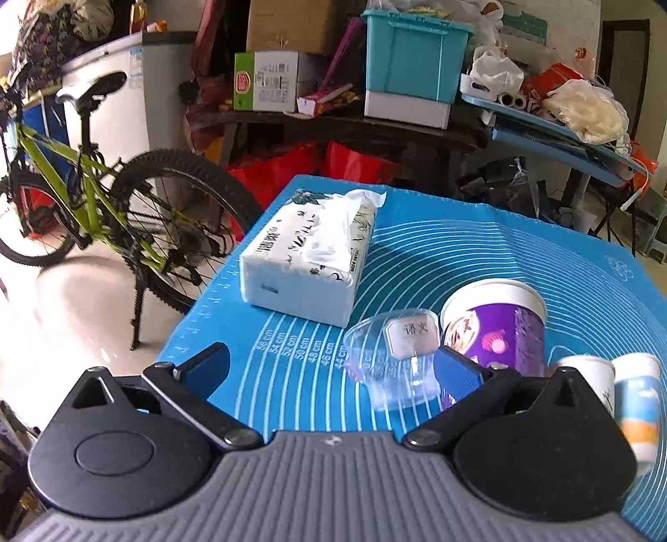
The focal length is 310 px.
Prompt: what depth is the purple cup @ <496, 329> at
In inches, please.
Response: 6.0in

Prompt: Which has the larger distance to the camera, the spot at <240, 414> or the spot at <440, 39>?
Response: The spot at <440, 39>

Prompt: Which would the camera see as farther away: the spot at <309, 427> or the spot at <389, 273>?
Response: The spot at <389, 273>

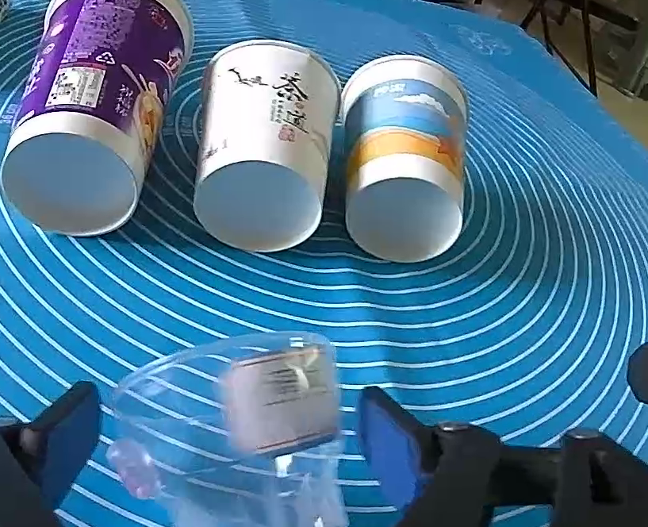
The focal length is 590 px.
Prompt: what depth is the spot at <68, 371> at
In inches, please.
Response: 6.8in

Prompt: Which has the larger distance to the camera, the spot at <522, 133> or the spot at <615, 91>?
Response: The spot at <615, 91>

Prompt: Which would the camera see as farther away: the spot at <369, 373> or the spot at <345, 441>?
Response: The spot at <369, 373>

